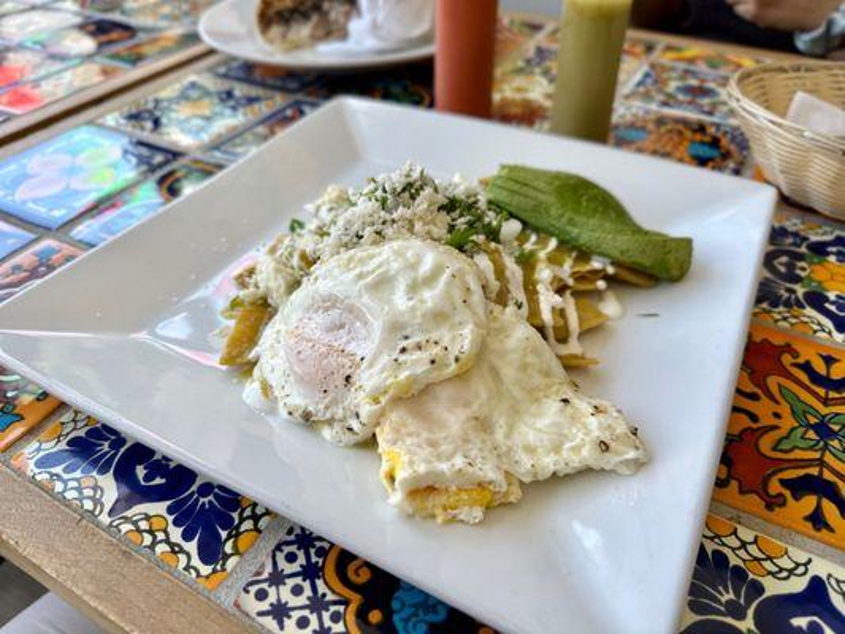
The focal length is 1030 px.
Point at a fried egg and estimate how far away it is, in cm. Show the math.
Location: (497, 428)
Endpoints: (382, 463), (614, 406)
Apparent size = sqrt((614 - 382)**2 + (463 - 406)**2) = 239 px
Actual size ~ 8.4 cm
Distance = focal length * actual size / apparent size = 1030 * 8.4 / 239 = 36.2 cm
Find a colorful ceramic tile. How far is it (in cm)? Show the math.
Location: (146, 496)
Endpoints: (35, 439), (248, 547)
Apparent size = sqrt((248 - 35)**2 + (547 - 439)**2) = 239 px
Actual size ~ 8.6 cm
Distance = focal length * actual size / apparent size = 1030 * 8.6 / 239 = 37.1 cm
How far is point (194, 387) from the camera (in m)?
0.401
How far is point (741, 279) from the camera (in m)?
0.442
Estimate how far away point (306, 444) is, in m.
0.375
